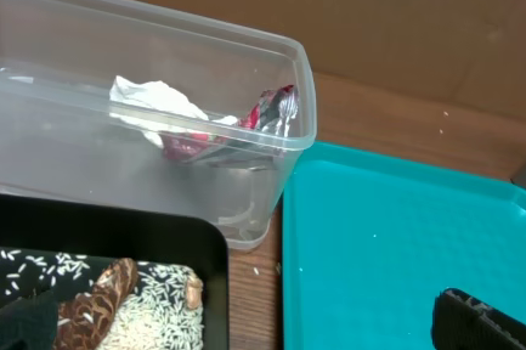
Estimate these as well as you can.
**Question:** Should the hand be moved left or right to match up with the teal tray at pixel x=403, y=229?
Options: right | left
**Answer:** right

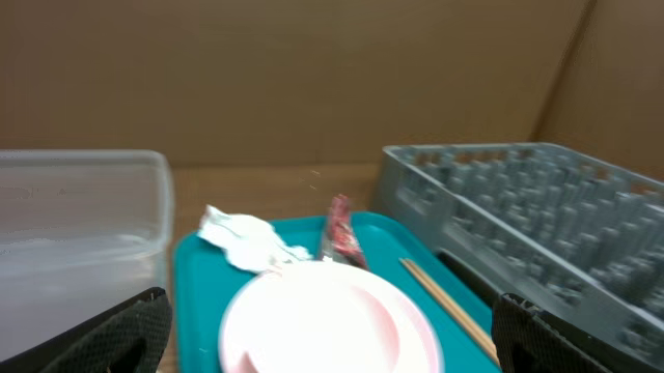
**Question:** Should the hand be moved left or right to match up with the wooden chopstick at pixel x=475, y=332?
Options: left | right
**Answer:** right

